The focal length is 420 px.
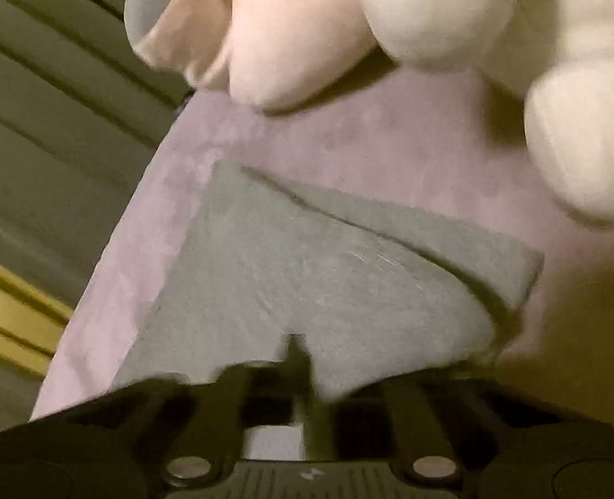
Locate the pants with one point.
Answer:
(307,271)

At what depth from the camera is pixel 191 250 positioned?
28.3 centimetres

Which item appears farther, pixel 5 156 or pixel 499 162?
pixel 5 156

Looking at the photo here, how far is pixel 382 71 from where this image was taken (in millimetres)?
278

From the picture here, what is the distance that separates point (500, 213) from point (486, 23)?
94 millimetres

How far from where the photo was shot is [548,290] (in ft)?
0.457

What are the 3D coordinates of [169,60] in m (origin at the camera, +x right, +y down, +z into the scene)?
(-0.098, -0.135, 0.265)

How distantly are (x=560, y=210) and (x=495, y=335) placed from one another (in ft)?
0.195

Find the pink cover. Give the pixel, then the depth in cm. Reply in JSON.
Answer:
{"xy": [363, 137], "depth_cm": 25.3}

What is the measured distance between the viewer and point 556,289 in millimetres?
137

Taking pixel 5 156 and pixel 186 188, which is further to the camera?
pixel 5 156

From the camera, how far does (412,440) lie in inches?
2.52

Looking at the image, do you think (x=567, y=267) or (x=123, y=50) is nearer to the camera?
(x=567, y=267)

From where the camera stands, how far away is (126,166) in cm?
109.6

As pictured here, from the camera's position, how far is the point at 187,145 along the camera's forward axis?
0.425 metres

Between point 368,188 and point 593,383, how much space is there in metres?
0.154

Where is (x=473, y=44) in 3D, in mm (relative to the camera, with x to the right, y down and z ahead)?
(46, -57, 100)

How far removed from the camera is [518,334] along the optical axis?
0.139m

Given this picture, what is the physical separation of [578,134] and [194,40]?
249 mm
